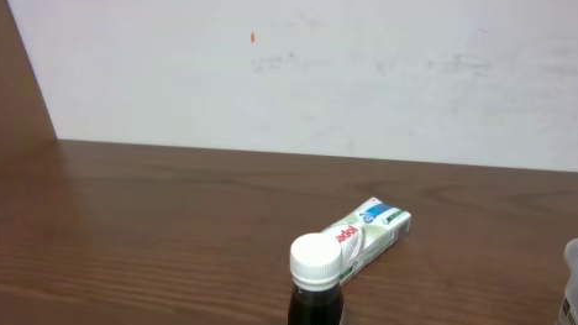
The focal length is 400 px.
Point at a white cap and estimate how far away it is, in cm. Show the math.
Location: (318, 258)
Edges: (316, 234), (316, 291)
Apparent span = 291 − 234 = 57 px
Actual span ≈ 3.3 cm
Depth = focal length × actual span / apparent span = 400 × 3.3 / 57 = 23.2 cm
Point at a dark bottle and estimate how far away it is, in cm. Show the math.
Location: (318, 298)
Edges: (288, 317), (343, 317)
Apparent span = 343 − 288 = 55 px
Actual span ≈ 3.4 cm
Depth = focal length × actual span / apparent span = 400 × 3.4 / 55 = 24.7 cm
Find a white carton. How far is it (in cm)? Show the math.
Location: (369, 230)
Edges: (348, 215), (379, 253)
Apparent span = √((379 − 348)² + (253 − 215)²) = 49 px
Actual span ≈ 5.0 cm
Depth = focal length × actual span / apparent span = 400 × 5.0 / 49 = 40.8 cm
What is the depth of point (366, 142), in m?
0.606
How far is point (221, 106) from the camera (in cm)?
60.7
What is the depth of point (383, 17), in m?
0.515
